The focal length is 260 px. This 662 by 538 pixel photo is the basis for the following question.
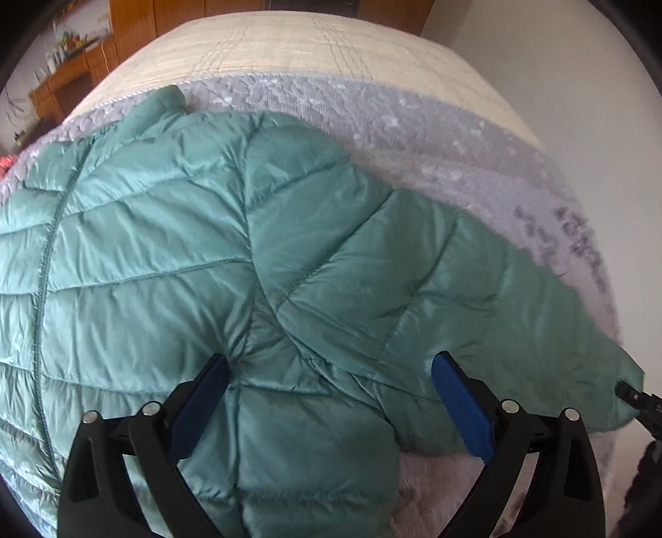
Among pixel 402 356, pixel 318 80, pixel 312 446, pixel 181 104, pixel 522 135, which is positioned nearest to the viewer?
pixel 312 446

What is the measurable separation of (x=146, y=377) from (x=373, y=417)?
10.5cm

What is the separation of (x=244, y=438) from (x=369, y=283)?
0.090 metres

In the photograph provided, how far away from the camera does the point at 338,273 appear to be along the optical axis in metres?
0.119

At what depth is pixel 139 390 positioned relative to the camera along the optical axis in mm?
83

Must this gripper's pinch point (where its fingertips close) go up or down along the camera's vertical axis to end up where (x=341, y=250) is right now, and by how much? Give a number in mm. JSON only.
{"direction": "up", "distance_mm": 50}

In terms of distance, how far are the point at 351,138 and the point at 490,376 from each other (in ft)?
0.677

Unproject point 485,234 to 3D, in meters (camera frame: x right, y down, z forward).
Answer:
(0.102, -0.032, 0.144)

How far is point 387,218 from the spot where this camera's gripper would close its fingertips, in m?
0.076

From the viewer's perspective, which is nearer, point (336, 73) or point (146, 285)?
point (146, 285)

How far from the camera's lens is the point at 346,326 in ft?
0.369

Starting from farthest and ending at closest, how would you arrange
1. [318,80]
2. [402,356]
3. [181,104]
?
[318,80] > [181,104] > [402,356]

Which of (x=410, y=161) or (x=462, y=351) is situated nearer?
(x=462, y=351)

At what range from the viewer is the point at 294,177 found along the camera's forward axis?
0.129m

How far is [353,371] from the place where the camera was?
0.107 meters

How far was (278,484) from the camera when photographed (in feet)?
0.263

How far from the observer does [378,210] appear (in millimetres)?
134

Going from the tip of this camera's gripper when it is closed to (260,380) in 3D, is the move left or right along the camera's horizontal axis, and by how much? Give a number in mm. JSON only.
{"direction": "left", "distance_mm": 30}

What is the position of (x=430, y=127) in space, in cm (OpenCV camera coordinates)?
(10.8, -16.9, 22.4)

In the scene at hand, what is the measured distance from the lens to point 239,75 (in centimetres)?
20.8

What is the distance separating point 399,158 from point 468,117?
0.201 m

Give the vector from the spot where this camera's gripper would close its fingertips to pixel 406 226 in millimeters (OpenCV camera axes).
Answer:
(41, -66, 2)

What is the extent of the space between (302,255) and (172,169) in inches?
3.81

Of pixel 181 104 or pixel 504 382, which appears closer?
pixel 504 382

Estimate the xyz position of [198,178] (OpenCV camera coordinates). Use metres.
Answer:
(-0.075, -0.059, 0.121)

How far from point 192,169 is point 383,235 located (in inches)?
4.54

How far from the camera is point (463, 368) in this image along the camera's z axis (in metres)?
0.116
